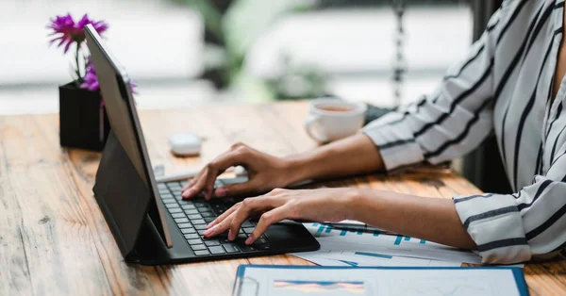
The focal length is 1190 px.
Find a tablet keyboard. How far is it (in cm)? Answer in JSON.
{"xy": [204, 216], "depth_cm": 156.7}
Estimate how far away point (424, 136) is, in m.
1.808
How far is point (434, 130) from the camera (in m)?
1.809
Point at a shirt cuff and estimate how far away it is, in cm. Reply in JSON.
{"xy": [494, 227], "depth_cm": 146.1}
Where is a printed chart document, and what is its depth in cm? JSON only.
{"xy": [380, 249], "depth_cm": 148.8}
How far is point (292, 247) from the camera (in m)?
1.470
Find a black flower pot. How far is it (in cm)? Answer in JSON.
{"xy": [82, 119], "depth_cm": 181.7}
